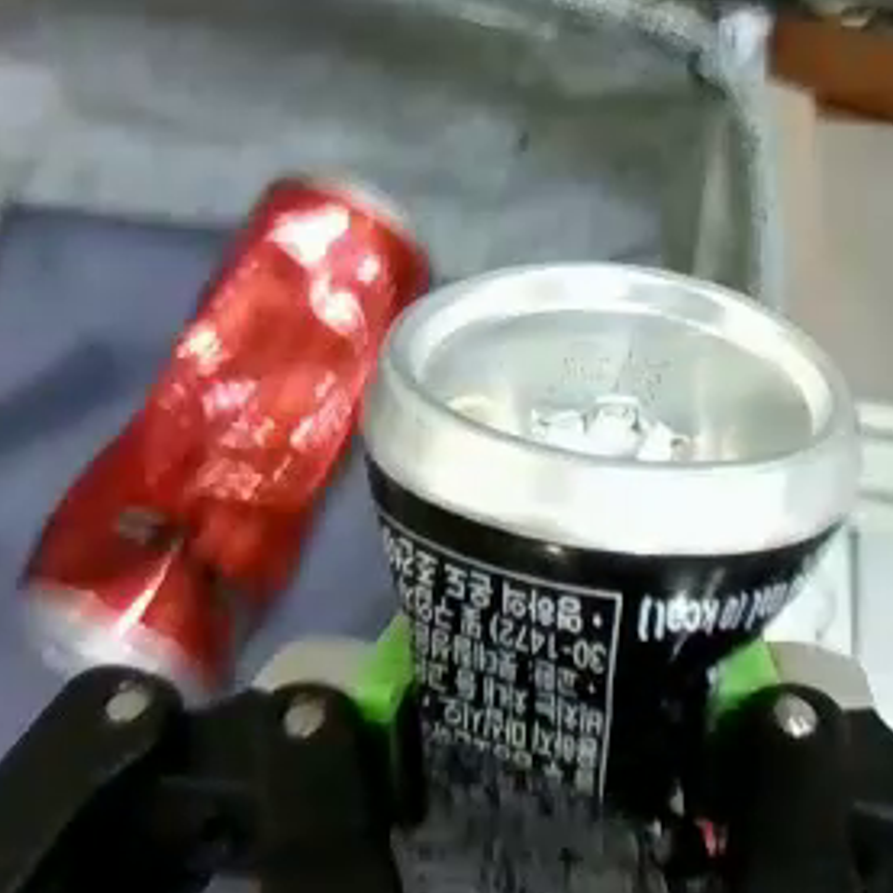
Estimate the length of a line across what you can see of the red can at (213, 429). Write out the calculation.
Physical span ≈ 4.7 cm
Endpoints: (151, 391), (324, 497)
Span in the image = √((324 - 151)² + (497 - 391)²) = 203 px
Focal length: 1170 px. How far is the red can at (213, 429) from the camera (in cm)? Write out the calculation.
Depth = focal length × physical span / span in the image = 1170 × 4.7 / 203 = 27.1 cm
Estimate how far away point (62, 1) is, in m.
0.29
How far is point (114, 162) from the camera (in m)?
0.32
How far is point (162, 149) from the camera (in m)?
0.32
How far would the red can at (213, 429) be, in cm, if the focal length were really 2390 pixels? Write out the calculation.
Depth = focal length × physical span / span in the image = 2390 × 4.7 / 203 = 55.3 cm
